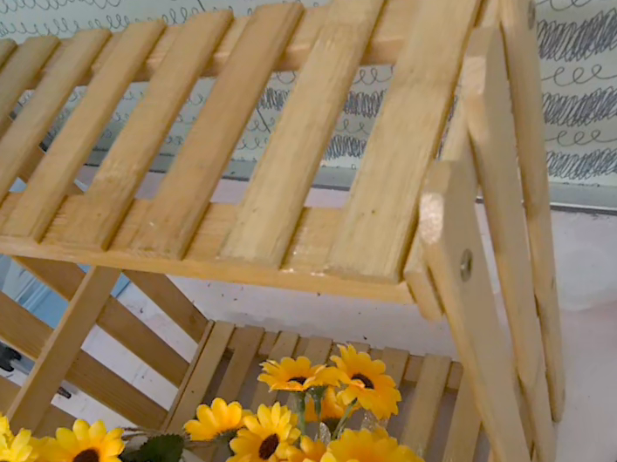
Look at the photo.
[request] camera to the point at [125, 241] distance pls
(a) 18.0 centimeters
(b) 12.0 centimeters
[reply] (a)
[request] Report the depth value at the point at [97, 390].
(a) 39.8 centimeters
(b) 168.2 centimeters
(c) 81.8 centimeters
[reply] (a)
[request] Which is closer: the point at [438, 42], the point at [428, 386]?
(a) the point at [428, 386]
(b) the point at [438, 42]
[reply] (b)
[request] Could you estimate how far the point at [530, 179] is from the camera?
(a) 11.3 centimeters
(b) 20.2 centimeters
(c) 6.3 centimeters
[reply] (b)
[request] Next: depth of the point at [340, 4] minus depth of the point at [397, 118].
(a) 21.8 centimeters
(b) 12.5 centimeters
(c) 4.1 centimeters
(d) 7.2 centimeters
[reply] (c)
